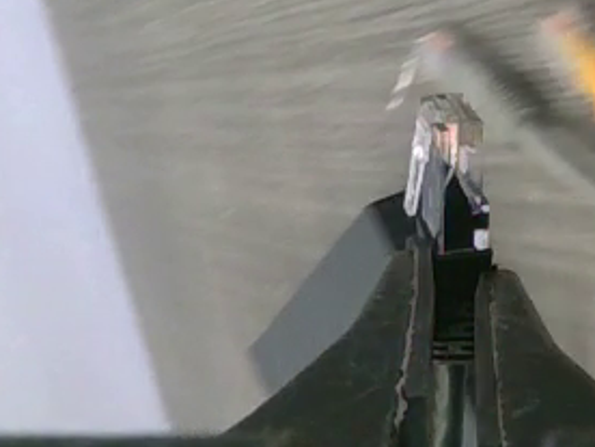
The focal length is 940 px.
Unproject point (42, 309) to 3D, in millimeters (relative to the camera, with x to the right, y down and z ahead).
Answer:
(-181, 62, 731)

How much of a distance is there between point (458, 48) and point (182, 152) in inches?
10.09

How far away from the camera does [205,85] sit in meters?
0.419

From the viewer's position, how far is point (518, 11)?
21.4cm

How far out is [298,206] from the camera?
37.0 cm

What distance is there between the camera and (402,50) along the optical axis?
10.45 inches

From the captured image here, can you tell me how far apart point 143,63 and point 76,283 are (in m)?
0.291

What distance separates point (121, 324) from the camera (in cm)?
73.6

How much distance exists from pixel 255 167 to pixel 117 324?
15.08 inches

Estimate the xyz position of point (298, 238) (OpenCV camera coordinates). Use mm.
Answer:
(2, 6, 379)

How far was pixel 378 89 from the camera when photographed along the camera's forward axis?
0.284 metres

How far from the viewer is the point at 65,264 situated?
2.410 feet

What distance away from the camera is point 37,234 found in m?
0.724

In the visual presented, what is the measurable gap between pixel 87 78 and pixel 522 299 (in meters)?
0.511

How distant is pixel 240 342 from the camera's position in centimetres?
48.8

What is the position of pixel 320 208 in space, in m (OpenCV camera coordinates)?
(0.010, -0.006, 0.351)
